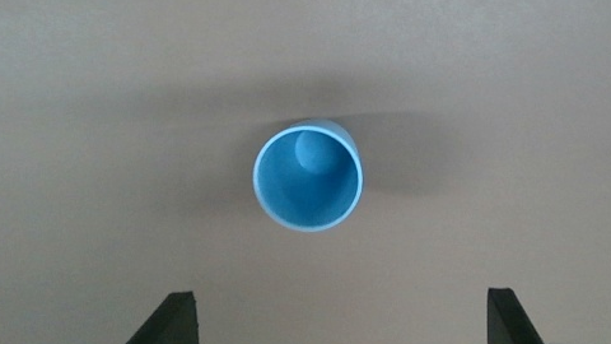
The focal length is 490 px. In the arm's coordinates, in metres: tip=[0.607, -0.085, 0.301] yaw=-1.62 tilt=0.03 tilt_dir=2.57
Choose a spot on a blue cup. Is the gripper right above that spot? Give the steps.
Blue cup: pixel (308, 173)
Spot straight below the gripper: (364, 139)
Error right in the picture ≈ -0.052 m
Error up in the picture ≈ -0.032 m
Picture right, in the arm's axes = (cos(yaw), sin(yaw)) = (cos(-1.62), sin(-1.62)) = (-0.049, -0.999)
Picture up, in the arm's axes = (-sin(yaw), cos(yaw)) = (0.999, -0.049)
Move = error right · picture right + error up · picture up = -0.052 · (-0.049, -0.999) + (-0.032) · (0.999, -0.049) = (-0.029, 0.054) m
Target = tip + move = (0.607, -0.085) + (-0.029, 0.054) = (0.578, -0.031) m
Distance to move = √((-0.029)² + 0.054²) = 0.061 m
Lined up (within 0.02 m)? 0.061 ≥ 0.02, so no
